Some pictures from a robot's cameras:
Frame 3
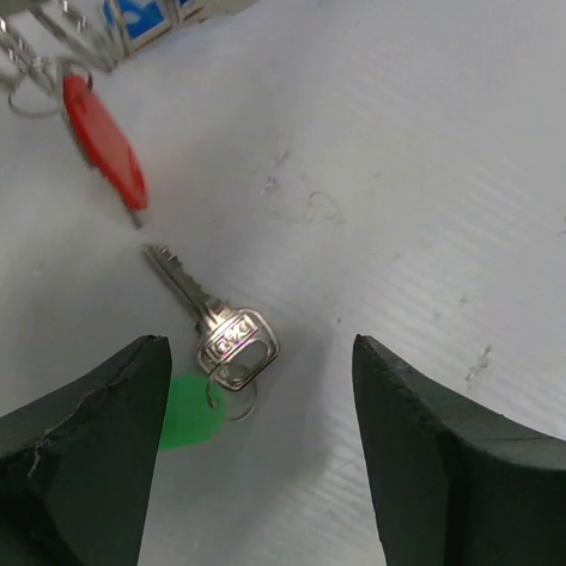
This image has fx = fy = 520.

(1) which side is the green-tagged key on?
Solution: left
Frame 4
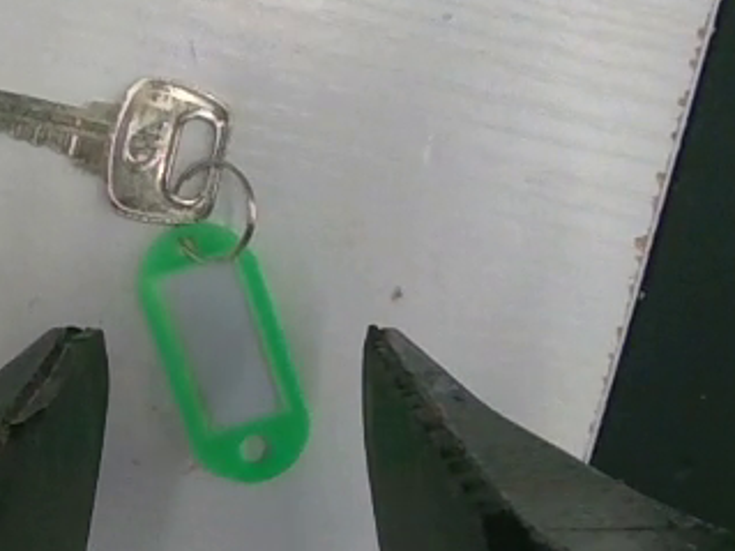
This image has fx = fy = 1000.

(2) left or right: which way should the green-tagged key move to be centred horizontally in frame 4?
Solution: right
